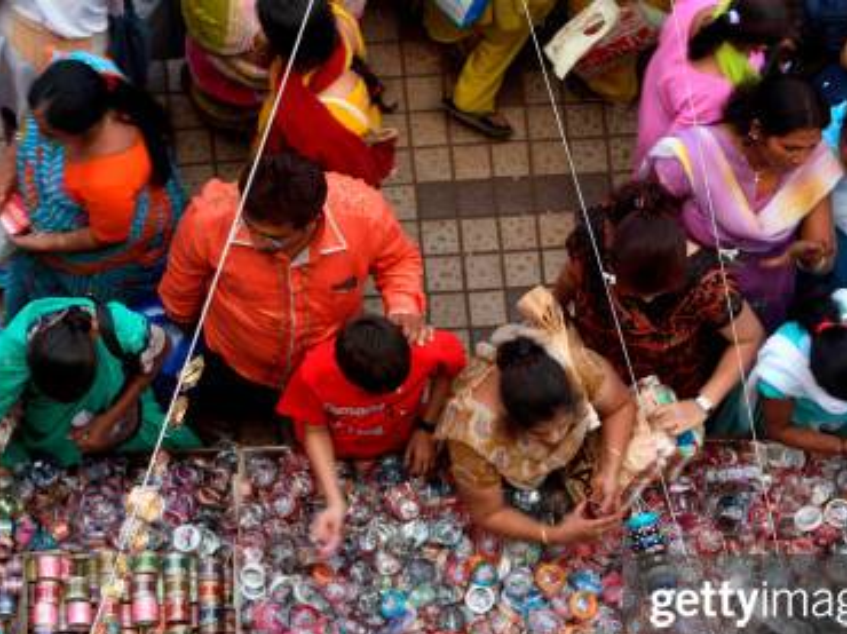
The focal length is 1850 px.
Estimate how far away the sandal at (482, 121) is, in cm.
697.3
